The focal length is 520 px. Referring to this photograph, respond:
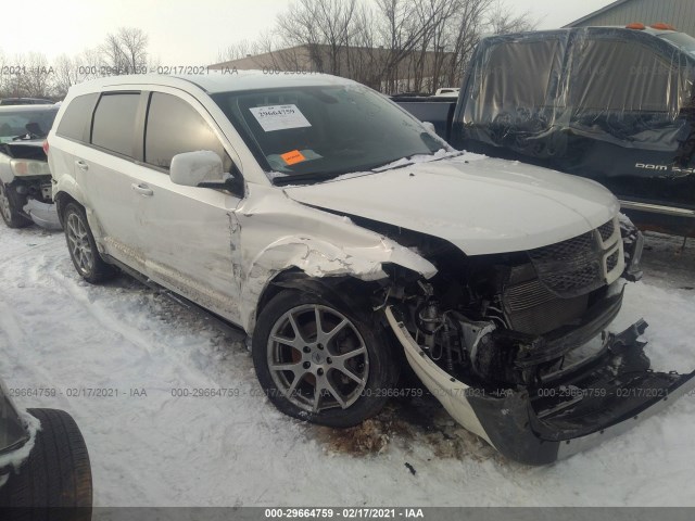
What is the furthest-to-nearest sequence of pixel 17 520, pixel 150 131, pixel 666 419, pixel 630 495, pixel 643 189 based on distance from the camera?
pixel 643 189 → pixel 150 131 → pixel 666 419 → pixel 630 495 → pixel 17 520

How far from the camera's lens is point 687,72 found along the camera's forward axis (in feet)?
14.3

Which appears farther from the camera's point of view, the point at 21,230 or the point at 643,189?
the point at 21,230

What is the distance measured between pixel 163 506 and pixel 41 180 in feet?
19.5

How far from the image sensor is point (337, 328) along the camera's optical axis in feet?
8.79

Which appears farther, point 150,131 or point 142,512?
point 150,131

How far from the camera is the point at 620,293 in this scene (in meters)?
2.92

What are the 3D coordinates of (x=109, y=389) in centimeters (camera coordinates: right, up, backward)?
(-152, -82, -334)

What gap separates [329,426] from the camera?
2.83 m

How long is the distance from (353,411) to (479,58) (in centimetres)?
418

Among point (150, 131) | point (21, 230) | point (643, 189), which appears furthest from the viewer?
point (21, 230)

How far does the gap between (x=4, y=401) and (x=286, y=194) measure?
1589 millimetres

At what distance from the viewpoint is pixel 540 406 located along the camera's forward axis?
259 cm

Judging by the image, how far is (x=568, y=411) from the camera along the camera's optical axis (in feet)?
8.43

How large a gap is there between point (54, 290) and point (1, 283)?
0.71 m

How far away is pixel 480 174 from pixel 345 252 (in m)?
1.06

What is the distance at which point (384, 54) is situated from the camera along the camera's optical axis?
24797 mm

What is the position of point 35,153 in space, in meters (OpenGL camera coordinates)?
(-4.03, 1.38, -6.76)

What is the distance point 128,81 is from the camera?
4.23m

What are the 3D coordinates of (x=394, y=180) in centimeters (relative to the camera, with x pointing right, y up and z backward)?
(26, 45, -292)

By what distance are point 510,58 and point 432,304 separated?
148 inches

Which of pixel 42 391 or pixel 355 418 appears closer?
pixel 355 418

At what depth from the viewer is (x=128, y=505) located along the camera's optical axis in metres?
2.47
